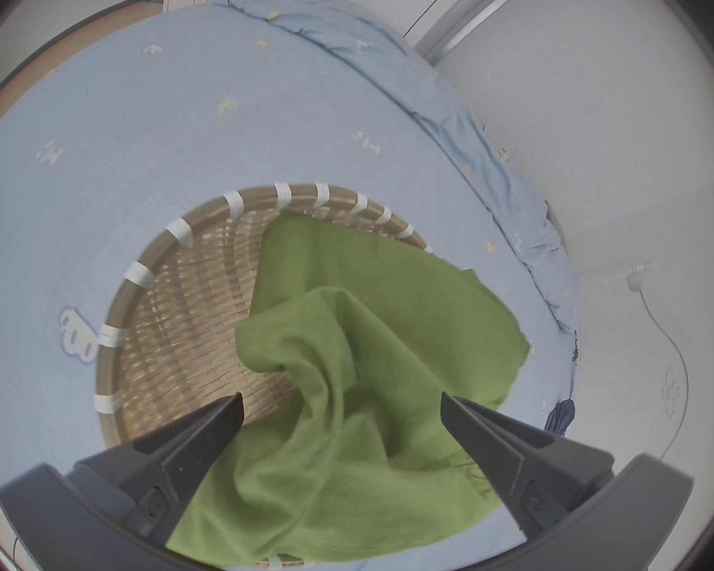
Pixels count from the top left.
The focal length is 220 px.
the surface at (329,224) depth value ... 15 centimetres.
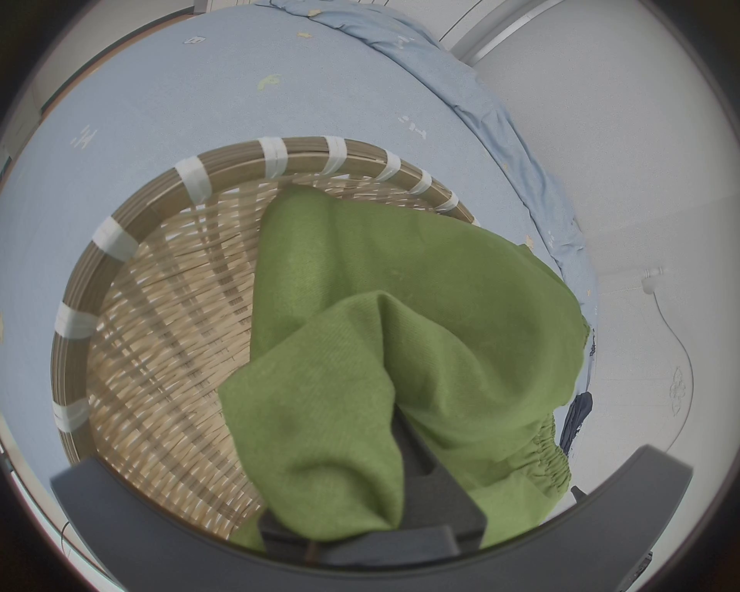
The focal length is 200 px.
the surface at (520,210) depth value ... 37 centimetres.
